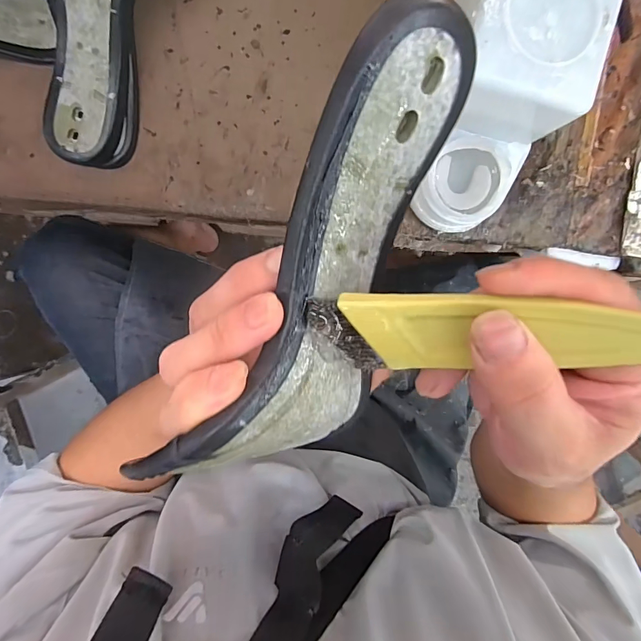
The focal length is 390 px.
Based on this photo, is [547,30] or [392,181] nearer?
[392,181]

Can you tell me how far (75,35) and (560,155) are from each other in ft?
1.44

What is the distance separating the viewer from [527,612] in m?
0.24

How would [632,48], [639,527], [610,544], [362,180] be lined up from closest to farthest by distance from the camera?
[362,180] < [610,544] < [632,48] < [639,527]

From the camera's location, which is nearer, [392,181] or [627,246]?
[392,181]

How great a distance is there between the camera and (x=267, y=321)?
14.4 centimetres

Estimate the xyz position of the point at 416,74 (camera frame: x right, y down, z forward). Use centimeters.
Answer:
(3.2, -8.2, 12.3)

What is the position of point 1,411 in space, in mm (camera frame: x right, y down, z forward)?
(-486, 134, 644)

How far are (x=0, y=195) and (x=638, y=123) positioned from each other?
61.3 cm

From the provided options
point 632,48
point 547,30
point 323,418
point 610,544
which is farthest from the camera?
point 632,48

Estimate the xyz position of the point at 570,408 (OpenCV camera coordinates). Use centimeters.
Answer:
(8.6, 3.0, 13.3)

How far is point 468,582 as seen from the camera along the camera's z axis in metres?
0.25

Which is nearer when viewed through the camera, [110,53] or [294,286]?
[294,286]

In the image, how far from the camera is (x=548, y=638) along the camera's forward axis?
23.0cm

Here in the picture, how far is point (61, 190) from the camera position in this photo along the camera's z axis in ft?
1.19

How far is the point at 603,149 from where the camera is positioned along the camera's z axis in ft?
1.22

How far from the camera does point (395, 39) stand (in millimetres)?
113

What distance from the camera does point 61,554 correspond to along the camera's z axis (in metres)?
0.26

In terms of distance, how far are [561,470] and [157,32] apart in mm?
431

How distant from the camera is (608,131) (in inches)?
14.40

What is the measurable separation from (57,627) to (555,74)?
1.447 feet

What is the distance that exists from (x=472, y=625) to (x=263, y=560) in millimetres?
126

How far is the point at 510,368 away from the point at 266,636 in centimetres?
19.7
